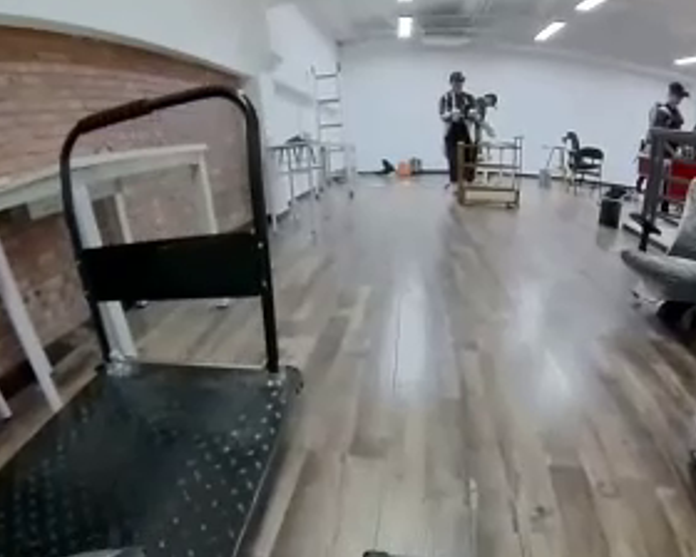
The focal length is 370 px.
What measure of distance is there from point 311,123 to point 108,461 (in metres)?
5.307

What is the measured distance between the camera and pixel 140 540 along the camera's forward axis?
0.420 meters

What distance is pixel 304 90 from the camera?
483.3cm

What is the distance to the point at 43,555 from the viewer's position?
35.3cm

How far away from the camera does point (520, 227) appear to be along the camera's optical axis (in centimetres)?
341.1

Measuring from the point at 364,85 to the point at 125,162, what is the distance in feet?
19.169

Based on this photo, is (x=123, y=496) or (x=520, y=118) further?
(x=520, y=118)

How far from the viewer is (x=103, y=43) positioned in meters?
1.631

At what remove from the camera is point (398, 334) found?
1.480 m

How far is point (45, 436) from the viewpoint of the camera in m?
0.618

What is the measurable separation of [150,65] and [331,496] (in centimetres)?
250.0

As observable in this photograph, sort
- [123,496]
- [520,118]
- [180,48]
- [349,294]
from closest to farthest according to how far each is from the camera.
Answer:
1. [123,496]
2. [349,294]
3. [180,48]
4. [520,118]

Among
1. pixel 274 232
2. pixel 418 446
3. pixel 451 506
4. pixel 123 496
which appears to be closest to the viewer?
pixel 123 496

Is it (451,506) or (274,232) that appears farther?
(274,232)

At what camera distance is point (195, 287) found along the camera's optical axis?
2.580 feet

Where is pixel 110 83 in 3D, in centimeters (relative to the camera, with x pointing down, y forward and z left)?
(-110.3, 170.5, 115.4)

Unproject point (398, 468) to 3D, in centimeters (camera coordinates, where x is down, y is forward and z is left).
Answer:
(43.5, 82.4, -13.7)

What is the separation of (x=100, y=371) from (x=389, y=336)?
102.6 cm

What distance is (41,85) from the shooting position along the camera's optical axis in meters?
1.259

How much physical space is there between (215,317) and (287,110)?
322.7 cm

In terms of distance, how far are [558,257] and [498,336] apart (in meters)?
1.420

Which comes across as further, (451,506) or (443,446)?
(443,446)

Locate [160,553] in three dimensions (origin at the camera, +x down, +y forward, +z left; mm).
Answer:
(400, 406, 262)
